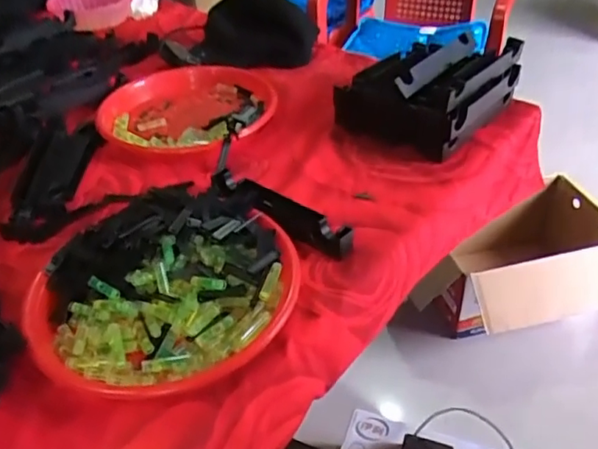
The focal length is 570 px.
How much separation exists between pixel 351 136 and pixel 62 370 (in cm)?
46.8

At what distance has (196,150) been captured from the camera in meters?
0.74

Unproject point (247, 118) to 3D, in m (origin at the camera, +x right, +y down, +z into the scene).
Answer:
(-0.073, -0.150, 0.799)

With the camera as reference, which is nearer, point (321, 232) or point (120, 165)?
point (321, 232)

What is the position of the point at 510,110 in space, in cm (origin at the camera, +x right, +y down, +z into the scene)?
(31.7, -17.0, 84.9)

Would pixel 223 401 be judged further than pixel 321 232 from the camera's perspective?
No

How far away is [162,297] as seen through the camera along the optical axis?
1.761 ft

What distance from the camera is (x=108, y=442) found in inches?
17.20

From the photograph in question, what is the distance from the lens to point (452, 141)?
2.420ft

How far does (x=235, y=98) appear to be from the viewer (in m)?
0.87

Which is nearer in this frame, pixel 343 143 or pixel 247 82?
pixel 343 143

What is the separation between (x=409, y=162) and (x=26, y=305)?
18.64 inches

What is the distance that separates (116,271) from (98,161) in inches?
11.26

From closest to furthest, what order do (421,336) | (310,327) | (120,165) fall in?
(310,327) < (120,165) < (421,336)

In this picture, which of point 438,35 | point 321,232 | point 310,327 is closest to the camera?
point 310,327

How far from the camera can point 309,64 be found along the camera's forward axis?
0.97 meters

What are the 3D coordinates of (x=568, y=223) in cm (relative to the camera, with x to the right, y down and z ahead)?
(65.1, -0.3, 136.8)

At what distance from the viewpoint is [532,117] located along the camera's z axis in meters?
0.84

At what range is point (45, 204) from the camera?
26.65 inches

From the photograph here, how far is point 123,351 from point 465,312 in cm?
80.4

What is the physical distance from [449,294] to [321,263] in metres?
0.58

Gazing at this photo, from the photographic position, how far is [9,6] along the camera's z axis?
4.533 feet

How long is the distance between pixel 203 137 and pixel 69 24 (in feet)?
1.67
